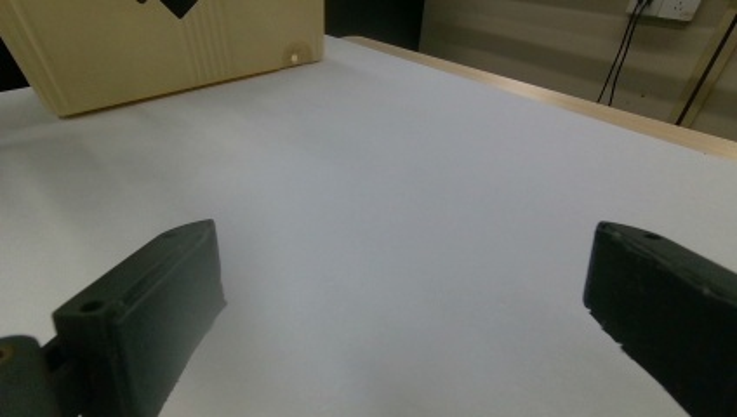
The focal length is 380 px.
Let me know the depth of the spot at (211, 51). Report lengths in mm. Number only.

432

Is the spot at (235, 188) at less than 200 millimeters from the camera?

nope

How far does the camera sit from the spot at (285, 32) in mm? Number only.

477

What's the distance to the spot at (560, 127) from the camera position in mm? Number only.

362

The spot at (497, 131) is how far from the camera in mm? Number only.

358

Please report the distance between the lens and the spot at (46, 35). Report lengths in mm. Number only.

338

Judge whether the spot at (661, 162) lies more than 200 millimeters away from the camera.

yep

